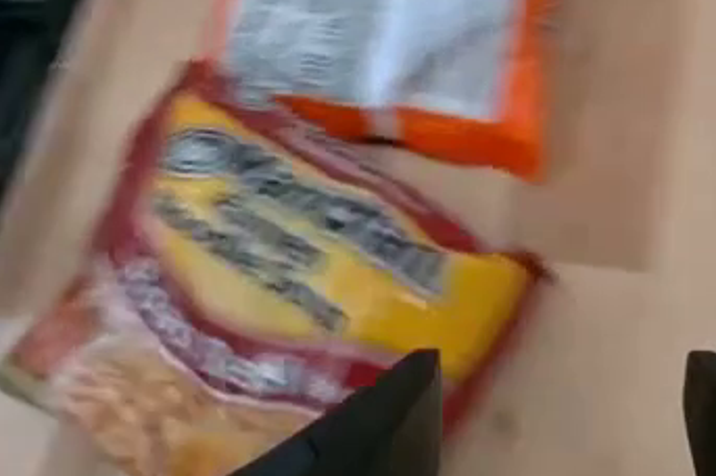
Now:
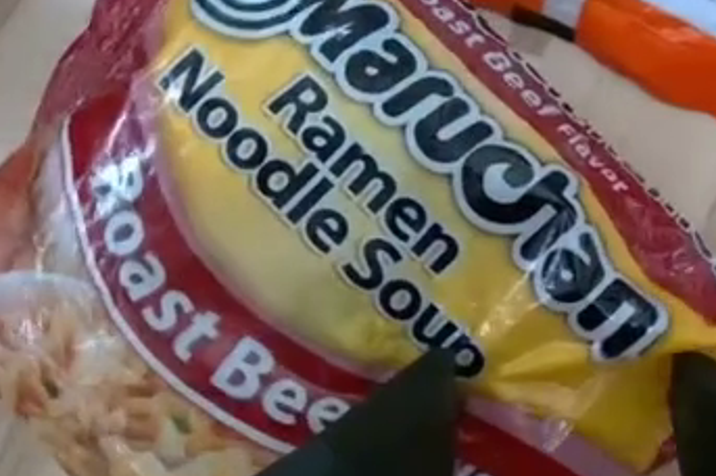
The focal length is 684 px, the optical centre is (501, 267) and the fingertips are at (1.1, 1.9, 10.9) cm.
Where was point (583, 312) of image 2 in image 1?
[403, 268]
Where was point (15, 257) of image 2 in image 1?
[89, 334]
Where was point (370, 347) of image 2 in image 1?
[283, 323]
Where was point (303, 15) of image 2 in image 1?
[228, 163]
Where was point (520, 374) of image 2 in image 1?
[376, 316]
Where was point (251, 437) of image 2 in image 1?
[226, 399]
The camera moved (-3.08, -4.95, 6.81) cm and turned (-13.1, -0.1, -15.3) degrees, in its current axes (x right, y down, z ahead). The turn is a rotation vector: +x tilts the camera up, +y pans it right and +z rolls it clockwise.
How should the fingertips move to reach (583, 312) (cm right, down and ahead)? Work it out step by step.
Match in image 1: (403, 268)
Lens distortion: small
Corrected for the turn = (403, 268) rotated by (13.1, 0.1, 15.3) degrees = (426, 84)
Parallax in y = 84 - 312 = -228 px
Pixels from centre = 84 - 267 = -183 px
Depth = (focal length * move down - pixels from centre * move ahead) / parallax = (684 * (-4.95) - (-183) * 6.81) / (-228) = (-3385.8 - (-1246.23)) / (-228) = -2139.57 / (-228) = 9.4 cm
Right of the camera = (x - centre x) * depth / focal length = (583 - 501) * 9.4 / 684 = 1.1 cm
Down from the camera = (y - centre y) * depth / focal length = (312 - 267) * 9.4 / 684 = 0.6 cm
From the fingertips = (right, down, depth) - fingertips = (1.1, 0.6, 9.4) - (1.1, 1.9, 10.9) = (0.0, -1.3, -1.5) cm
Between the fingers? maybe
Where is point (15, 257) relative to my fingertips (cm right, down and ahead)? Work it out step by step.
Match in image 1: (89, 334)
Lens distortion: small
Corrected for the turn = (89, 334) rotated by (13.1, 0.1, 15.3) degrees = (99, 65)
Parallax in y = 65 - 257 = -192 px
Pixels from centre = 65 - 267 = -202 px
Depth = (focal length * move down - pixels from centre * move ahead) / parallax = (684 * (-4.95) - (-202) * 6.81) / (-192) = (-3385.8 - (-1375.62)) / (-192) = -2010.18 / (-192) = 10.5 cm
Right of the camera = (x - centre x) * depth / focal length = (15 - 501) * 10.5 / 684 = -7.5 cm
Down from the camera = (y - centre y) * depth / focal length = (257 - 267) * 10.5 / 684 = -0.2 cm
From the fingertips = (right, down, depth) - fingertips = (-7.5, -0.2, 10.5) - (1.1, 1.9, 10.9) = (-8.6, -2.1, -0.4) cm
Between the fingers? no
